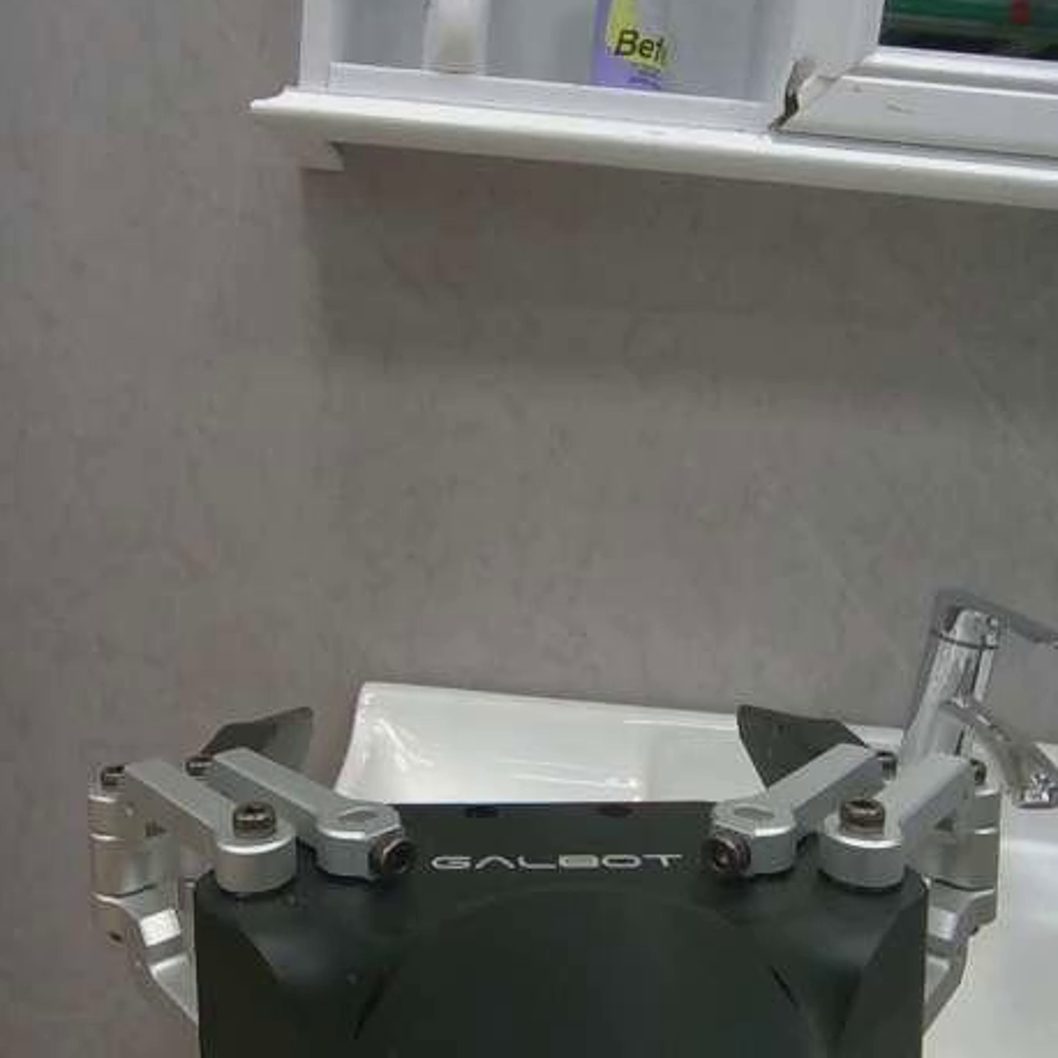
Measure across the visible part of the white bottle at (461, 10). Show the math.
Actual span ≈ 3.3 cm
Edges: (427, 9), (485, 12)
Span in the image = √((485 - 427)² + (12 - 9)²) = 58 px
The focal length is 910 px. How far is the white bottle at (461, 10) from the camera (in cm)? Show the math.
Depth = focal length · actual span / span in the image = 910 · 3.3 / 58 = 51.8 cm
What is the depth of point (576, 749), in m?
0.65
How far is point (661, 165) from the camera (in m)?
0.51
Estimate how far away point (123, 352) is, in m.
0.65
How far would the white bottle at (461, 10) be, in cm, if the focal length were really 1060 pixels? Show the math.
Depth = focal length · actual span / span in the image = 1060 · 3.3 / 58 = 60.3 cm
